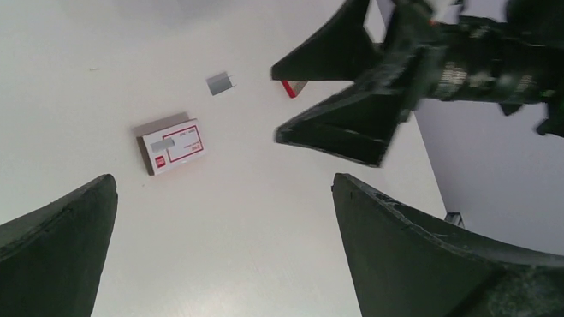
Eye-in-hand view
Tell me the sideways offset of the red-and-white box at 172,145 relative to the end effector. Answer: left: 5.3 cm
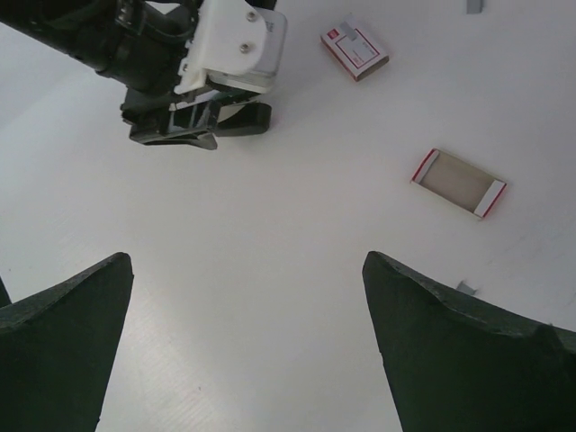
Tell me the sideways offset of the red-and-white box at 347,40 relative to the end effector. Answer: right: 10.3 cm
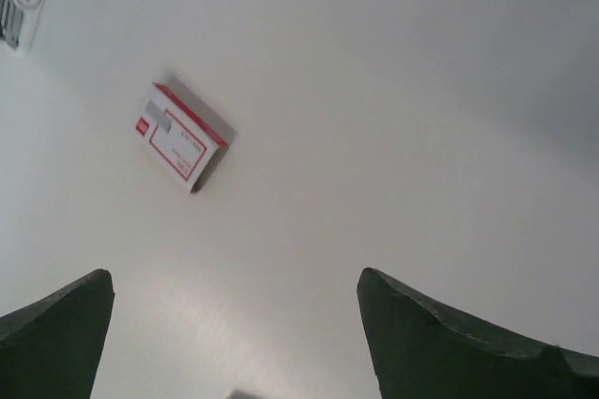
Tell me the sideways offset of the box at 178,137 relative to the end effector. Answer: left: 3.7 cm
